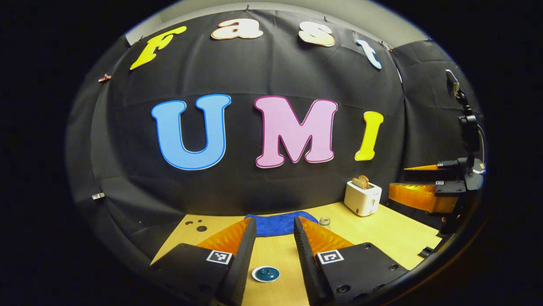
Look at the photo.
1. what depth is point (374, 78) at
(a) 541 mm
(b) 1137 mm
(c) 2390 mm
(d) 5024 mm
(a)
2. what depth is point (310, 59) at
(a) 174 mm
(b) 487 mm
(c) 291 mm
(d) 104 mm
(b)
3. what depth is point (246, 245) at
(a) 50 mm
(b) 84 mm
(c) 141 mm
(b)
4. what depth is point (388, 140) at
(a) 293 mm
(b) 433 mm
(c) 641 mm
(c)
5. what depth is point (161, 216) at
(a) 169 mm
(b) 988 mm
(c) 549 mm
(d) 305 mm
(c)
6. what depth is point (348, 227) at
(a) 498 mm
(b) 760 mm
(a)
